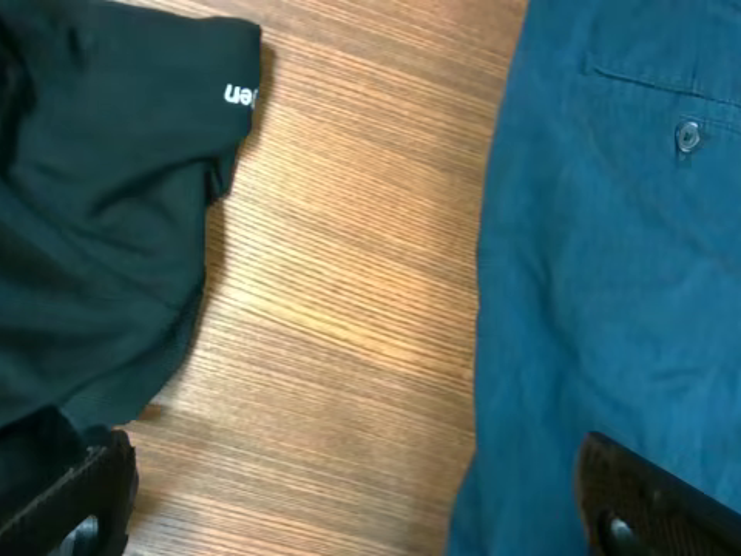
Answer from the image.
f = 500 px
Question: does the tool need to go right to center on the cloth at (664, 238)
Reply YES or NO.
Answer: YES

Question: How far away from the viewer does the cloth at (664, 238) sit?
Answer: 249 millimetres

